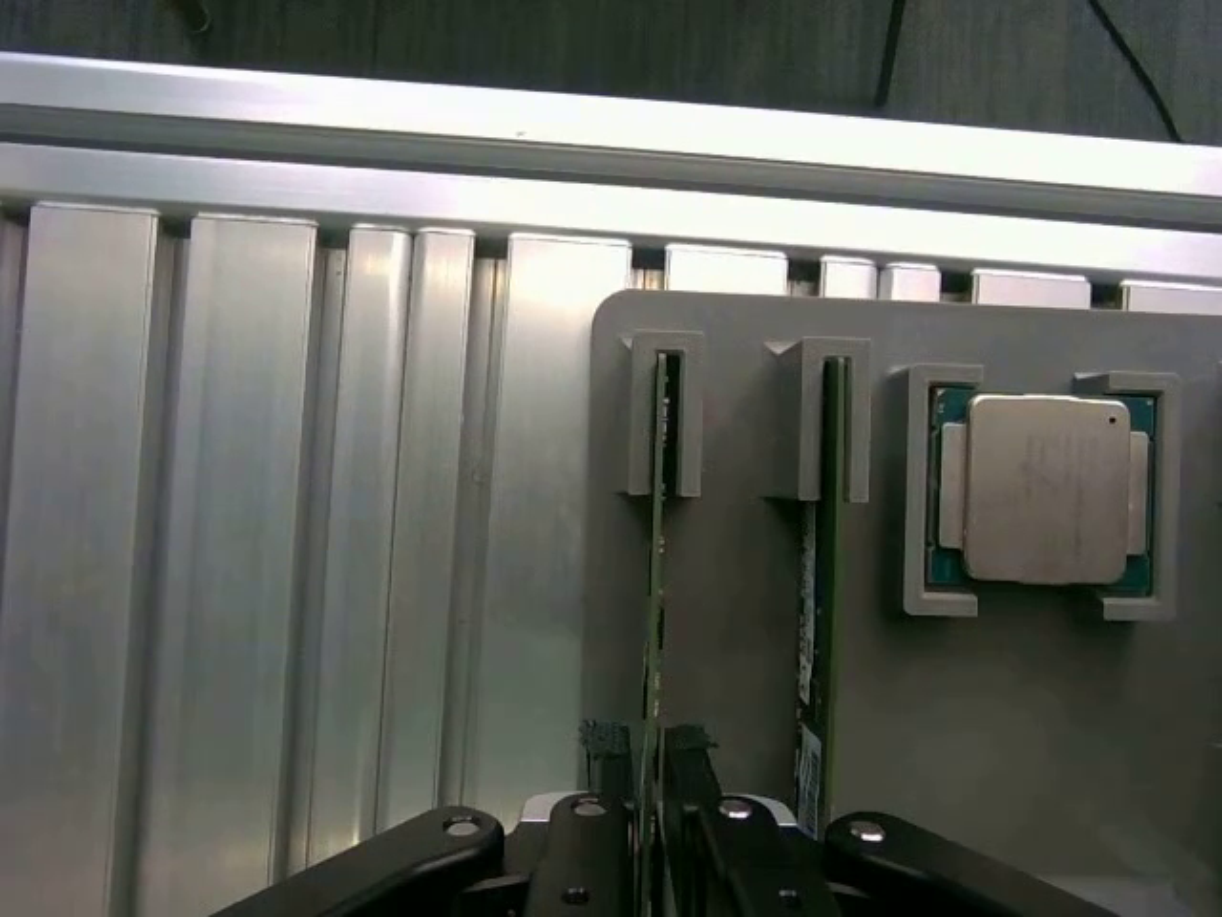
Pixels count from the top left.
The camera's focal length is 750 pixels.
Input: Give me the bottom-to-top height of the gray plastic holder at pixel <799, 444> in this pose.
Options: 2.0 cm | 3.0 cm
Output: 3.0 cm
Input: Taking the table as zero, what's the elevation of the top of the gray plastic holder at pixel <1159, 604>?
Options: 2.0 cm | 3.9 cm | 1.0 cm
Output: 2.0 cm
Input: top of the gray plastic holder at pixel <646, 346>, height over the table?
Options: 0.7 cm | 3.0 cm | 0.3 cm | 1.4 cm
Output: 3.0 cm
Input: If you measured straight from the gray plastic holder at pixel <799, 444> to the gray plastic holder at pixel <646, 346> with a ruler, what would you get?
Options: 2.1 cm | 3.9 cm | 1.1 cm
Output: 3.9 cm
